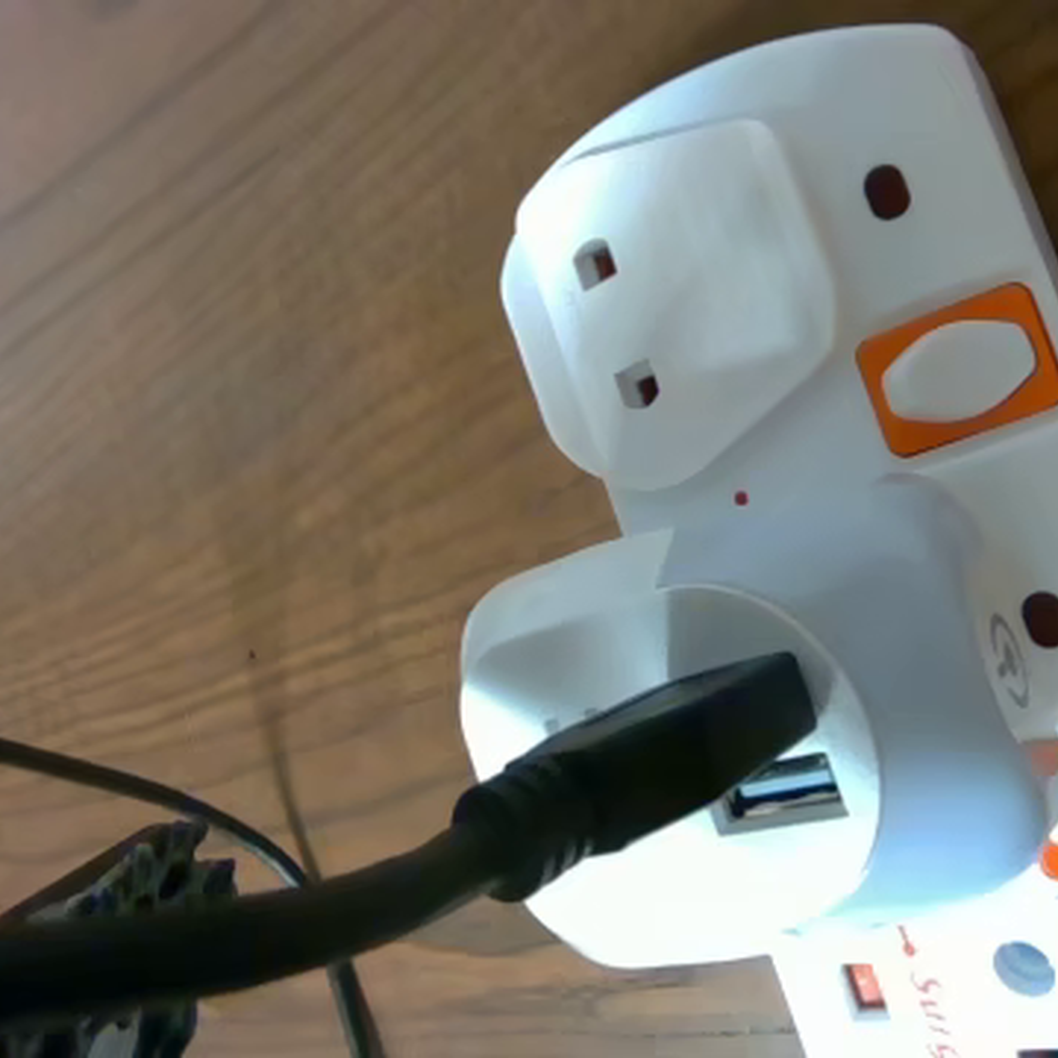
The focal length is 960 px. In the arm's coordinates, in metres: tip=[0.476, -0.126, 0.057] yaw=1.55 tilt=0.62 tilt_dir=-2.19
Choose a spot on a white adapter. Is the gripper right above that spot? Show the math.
White adapter: pixel (803, 342)
Where the gripper would land: (681, 846)
Error right in the image ≈ 0.002 m
Error up in the image ≈ 0.054 m
Image right, in the arm's axes = (cos(yaw), sin(yaw)) = (cos(1.55), sin(1.55)) = (0.021, 1.000)
Image up, in the arm's axes = (-sin(yaw), cos(yaw)) = (-1.000, 0.021)
Move = error right × image right + error up × image up = 0.002 × (0.021, 1.000) + 0.054 × (-1.000, 0.021) = (-0.054, 0.003) m
Target = tip + move = (0.476, -0.126) + (-0.054, 0.003) = (0.422, -0.123) m
Distance to move = √((-0.054)² + 0.003²) = 0.054 m
Lined up (within 0.02 m)? 0.054 ≥ 0.02, so no
